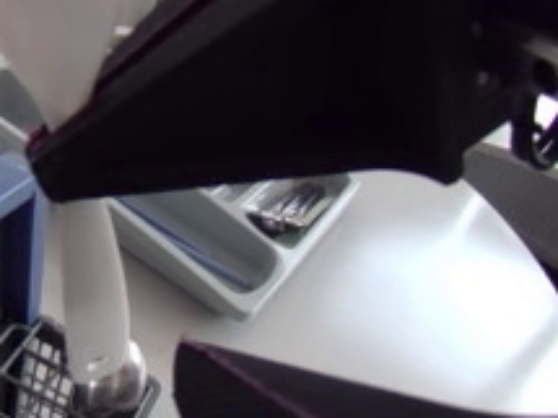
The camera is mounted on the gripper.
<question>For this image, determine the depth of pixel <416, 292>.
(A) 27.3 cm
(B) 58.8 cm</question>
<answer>(B) 58.8 cm</answer>
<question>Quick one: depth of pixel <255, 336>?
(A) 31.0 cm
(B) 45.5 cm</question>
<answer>(B) 45.5 cm</answer>
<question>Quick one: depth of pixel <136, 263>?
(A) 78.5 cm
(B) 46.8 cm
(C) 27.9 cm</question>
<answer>(B) 46.8 cm</answer>
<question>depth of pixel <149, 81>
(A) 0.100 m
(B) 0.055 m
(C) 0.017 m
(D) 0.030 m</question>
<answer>(A) 0.100 m</answer>
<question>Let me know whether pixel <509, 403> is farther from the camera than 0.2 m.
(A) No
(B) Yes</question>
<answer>(B) Yes</answer>
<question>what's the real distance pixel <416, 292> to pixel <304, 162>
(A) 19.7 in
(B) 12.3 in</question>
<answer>(A) 19.7 in</answer>
